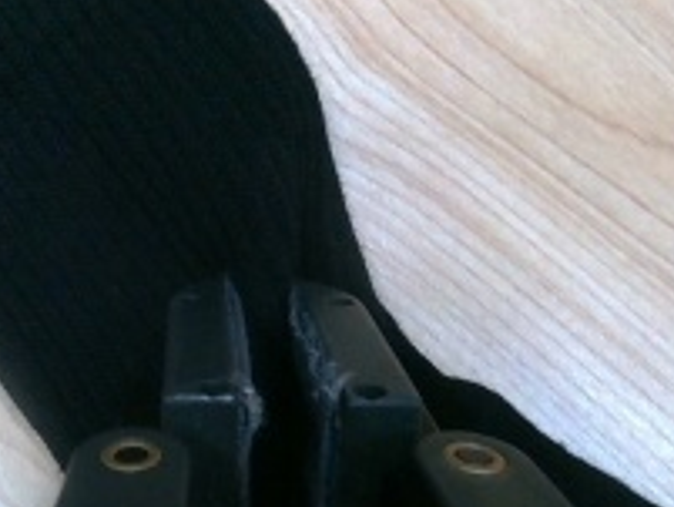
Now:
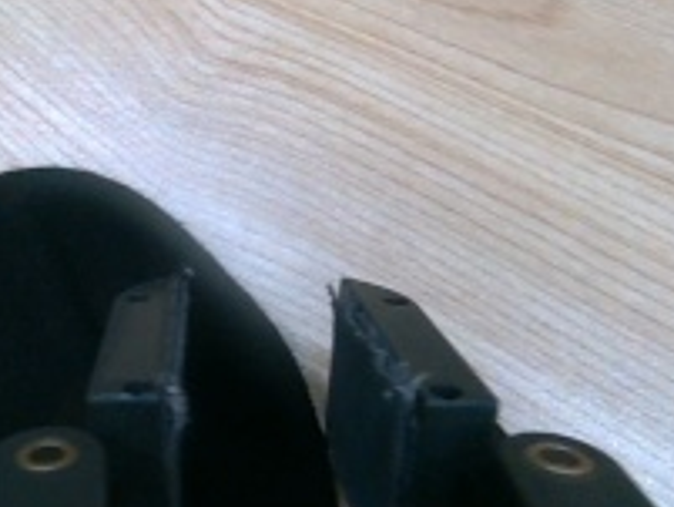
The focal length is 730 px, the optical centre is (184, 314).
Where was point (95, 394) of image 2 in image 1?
on the gripper
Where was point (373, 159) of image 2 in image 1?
[478, 288]
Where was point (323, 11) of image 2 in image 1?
[456, 98]
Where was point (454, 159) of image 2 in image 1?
[563, 303]
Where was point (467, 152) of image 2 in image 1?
[578, 298]
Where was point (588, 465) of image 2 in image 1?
on the gripper
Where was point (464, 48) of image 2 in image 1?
[600, 172]
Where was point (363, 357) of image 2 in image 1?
on the gripper
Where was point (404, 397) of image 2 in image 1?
on the gripper
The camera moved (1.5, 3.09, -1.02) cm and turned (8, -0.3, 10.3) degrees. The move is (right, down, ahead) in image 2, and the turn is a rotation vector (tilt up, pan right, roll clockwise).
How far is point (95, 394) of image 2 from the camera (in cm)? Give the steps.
Match in image 1: it moves with the camera, so can't triangulate
Depth by eye ≈ 7.3 cm
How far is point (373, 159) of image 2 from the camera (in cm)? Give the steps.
Match in image 1: (478, 288)
Lens distortion: small
Corrected for the turn = (478, 288) rotated by (-8, 0.3, -10.3) degrees = (482, 337)
Disparity in y = 337 - 159 = 178 px
Pixels from centre = 337 - 314 = 23 px
Depth = (focal length * move down - pixels from centre * move ahead) / disparity = (730 * 3.09 - 23 * (-1.02)) / 178 = (2255.7 - (-23.46)) / 178 = 2279.16 / 178 = 12.8 cm
